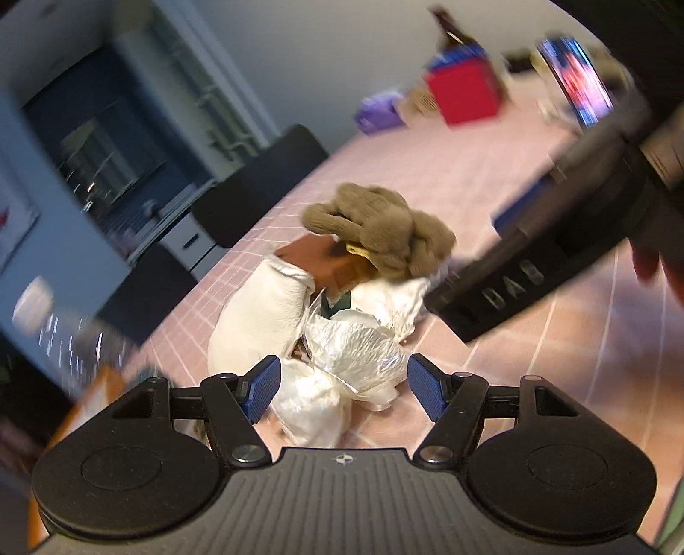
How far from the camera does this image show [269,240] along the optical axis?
23.31 inches

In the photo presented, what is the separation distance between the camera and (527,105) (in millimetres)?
460

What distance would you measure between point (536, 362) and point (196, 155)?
206.8cm

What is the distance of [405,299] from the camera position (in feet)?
0.887

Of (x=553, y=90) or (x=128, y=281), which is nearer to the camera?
(x=553, y=90)

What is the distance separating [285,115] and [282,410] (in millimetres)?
1145

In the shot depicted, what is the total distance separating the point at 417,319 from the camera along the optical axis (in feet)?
0.859

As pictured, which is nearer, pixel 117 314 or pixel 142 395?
pixel 142 395

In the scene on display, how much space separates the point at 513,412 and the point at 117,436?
106 mm

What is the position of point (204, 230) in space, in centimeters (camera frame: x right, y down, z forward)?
(-35.3, -13.7, 74.7)

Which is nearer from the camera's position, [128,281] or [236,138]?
[128,281]

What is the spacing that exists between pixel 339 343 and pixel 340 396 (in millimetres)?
38

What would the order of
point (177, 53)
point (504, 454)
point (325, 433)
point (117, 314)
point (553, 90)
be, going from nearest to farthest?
1. point (504, 454)
2. point (325, 433)
3. point (553, 90)
4. point (117, 314)
5. point (177, 53)

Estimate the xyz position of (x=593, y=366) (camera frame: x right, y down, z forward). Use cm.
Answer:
(16.0, 5.3, 15.1)

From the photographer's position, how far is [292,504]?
1.69 inches

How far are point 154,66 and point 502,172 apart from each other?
206.2 cm

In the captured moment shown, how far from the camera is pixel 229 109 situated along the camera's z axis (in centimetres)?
137.1

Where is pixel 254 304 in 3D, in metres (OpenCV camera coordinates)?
(-0.088, 0.021, 0.310)

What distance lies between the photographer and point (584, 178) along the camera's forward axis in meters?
0.068

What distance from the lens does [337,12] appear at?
60.4 centimetres

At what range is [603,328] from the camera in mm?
162

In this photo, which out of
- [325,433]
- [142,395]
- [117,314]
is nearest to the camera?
[142,395]

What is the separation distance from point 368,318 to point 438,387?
13.3 cm
